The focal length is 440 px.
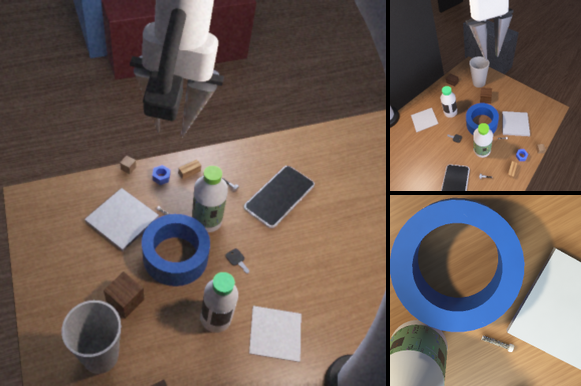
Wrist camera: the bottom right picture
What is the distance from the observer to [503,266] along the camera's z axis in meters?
0.373

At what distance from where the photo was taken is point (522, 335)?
0.430m

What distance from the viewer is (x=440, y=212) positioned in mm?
360

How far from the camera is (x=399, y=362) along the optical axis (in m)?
0.336

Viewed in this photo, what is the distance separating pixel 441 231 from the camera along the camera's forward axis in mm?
412

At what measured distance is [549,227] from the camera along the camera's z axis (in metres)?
0.416

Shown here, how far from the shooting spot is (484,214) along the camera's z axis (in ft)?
1.188
